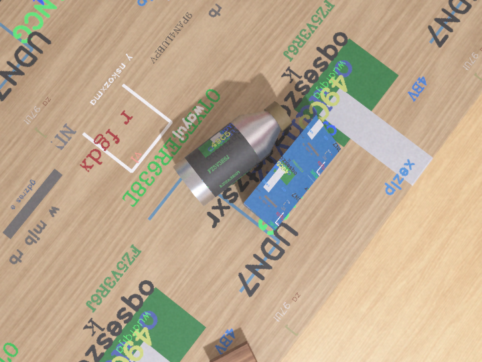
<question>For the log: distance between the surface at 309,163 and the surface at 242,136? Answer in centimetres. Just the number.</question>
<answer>8.2</answer>
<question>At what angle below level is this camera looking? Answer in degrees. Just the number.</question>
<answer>85</answer>
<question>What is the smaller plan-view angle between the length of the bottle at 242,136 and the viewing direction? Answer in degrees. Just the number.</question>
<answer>50</answer>
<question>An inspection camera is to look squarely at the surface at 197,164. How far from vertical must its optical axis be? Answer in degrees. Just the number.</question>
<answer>20</answer>
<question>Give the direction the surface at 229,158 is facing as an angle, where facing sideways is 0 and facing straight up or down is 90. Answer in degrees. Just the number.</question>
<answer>75</answer>
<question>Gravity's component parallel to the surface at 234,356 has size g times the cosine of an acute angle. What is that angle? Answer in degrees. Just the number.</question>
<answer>90</answer>
